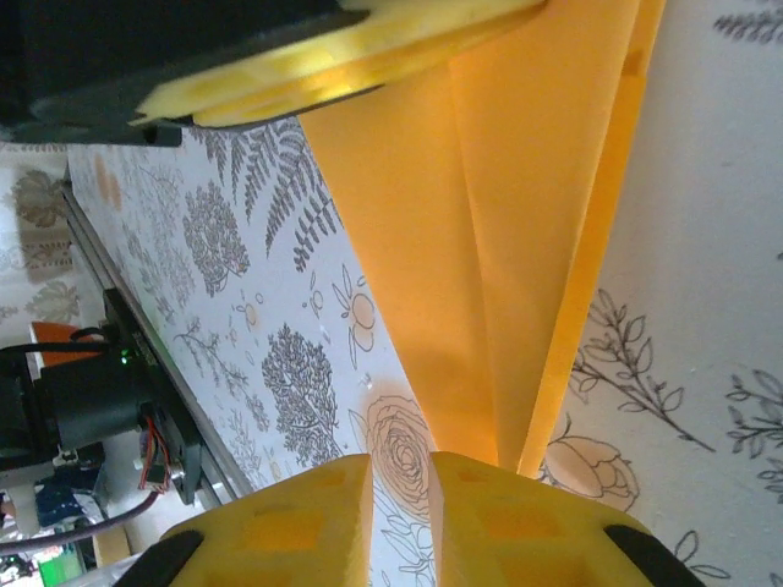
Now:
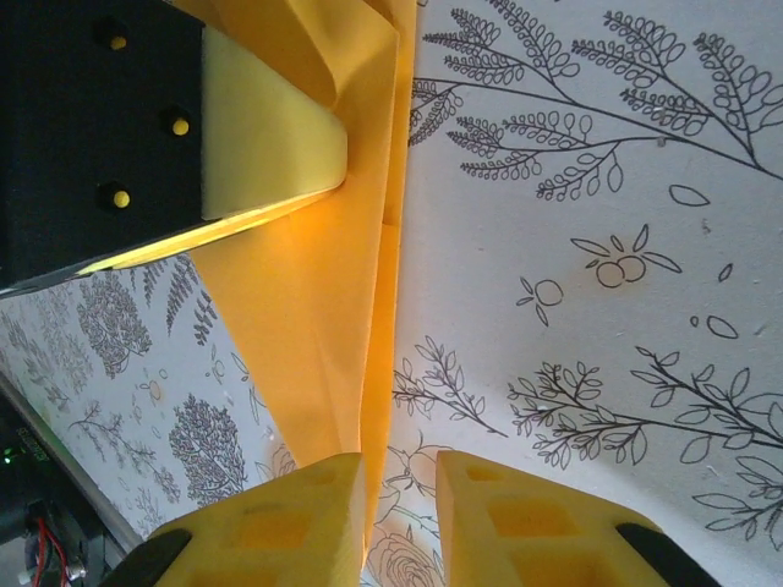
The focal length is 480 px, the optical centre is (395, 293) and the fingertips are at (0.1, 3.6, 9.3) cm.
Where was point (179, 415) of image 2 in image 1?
[272, 344]
